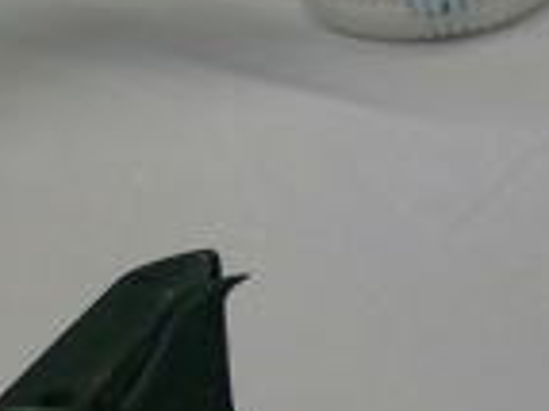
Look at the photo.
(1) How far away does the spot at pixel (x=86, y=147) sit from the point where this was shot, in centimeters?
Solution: Approximately 34.3 cm
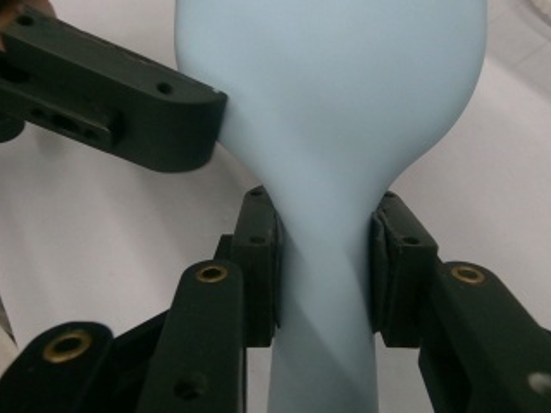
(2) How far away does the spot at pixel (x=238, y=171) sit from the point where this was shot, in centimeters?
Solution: Approximately 18.2 cm
